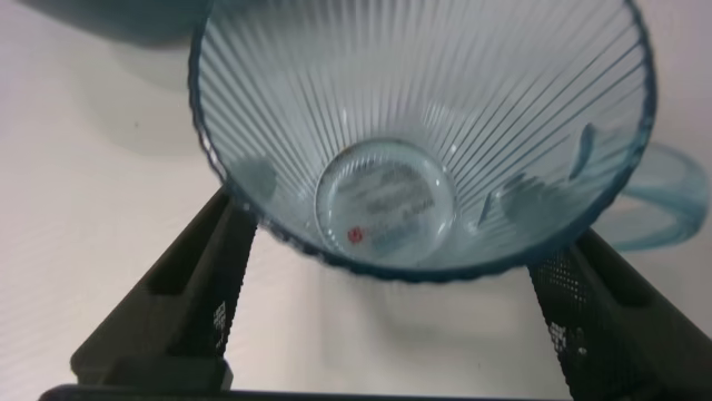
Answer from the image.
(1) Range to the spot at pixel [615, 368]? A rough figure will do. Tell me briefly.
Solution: Relative to the camera, the spot at pixel [615, 368] sits at a depth of 7 centimeters.
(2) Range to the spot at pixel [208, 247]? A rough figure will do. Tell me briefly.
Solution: Relative to the camera, the spot at pixel [208, 247] sits at a depth of 9 centimeters.
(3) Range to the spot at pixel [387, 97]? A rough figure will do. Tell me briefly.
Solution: Relative to the camera, the spot at pixel [387, 97] sits at a depth of 15 centimeters.
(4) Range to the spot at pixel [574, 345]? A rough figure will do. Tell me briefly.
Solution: Relative to the camera, the spot at pixel [574, 345] sits at a depth of 9 centimeters.
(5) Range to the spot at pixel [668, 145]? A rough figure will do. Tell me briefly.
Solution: Relative to the camera, the spot at pixel [668, 145] sits at a depth of 18 centimeters.
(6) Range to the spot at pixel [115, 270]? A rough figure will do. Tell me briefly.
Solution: Relative to the camera, the spot at pixel [115, 270] sits at a depth of 17 centimeters.
